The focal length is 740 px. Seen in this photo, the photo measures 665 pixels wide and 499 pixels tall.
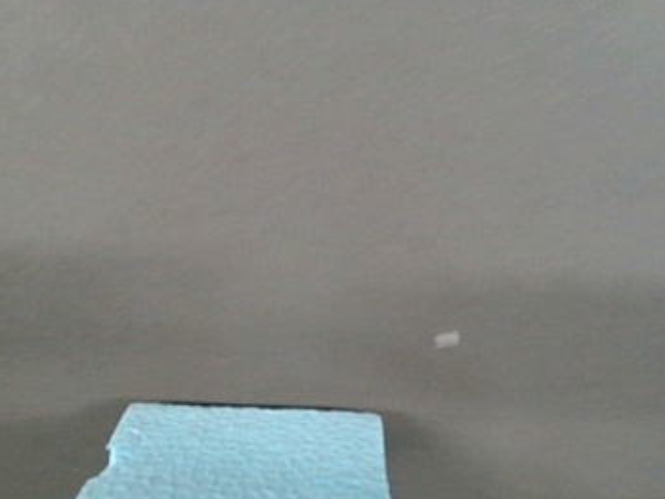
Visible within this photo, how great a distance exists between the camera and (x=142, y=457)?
0.14 meters

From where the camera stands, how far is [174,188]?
16.8 cm

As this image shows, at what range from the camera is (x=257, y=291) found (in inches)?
6.82

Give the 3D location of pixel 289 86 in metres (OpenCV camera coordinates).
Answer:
(-0.010, -0.036, 0.166)

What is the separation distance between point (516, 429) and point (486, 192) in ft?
0.19

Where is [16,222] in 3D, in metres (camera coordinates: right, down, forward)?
(-0.073, -0.006, 0.167)

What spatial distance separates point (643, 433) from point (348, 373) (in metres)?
0.07

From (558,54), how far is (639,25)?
0.059 feet

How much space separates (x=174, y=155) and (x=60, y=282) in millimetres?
41

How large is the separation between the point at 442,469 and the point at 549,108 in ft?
0.29

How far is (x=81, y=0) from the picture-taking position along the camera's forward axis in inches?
6.30

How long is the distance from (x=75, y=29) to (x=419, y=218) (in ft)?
0.29

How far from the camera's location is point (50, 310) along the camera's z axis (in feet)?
0.56

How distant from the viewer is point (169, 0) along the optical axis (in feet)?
0.53

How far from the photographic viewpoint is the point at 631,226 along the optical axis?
0.18 meters

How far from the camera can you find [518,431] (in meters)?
0.18

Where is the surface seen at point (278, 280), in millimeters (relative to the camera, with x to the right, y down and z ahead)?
(-13, 7, 173)

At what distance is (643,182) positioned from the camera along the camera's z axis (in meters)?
0.17
